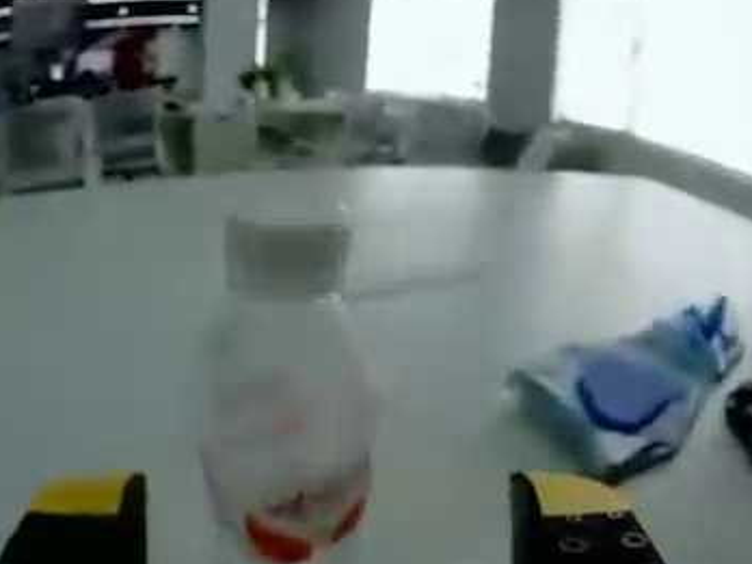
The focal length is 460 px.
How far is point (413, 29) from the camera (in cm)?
358.1
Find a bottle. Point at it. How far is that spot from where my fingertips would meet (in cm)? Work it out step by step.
Where the fingertips would meet: pixel (316, 462), depth: about 12.4 cm
Bottle: pixel (290, 392), depth: about 12.1 cm
Forward = object depth - fingertip depth = 12.1 - 12.4 = -0.3 cm
Right of the fingertips: about -0.7 cm
Down from the fingertips: about -2.2 cm
Straight-line distance = sqrt(forward^2 + right^2 + down^2) = sqrt((-0.3)^2 + (-0.7)^2 + (-2.2)^2) = 2.3 cm
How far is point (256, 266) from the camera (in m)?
0.105
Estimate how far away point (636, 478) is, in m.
0.235
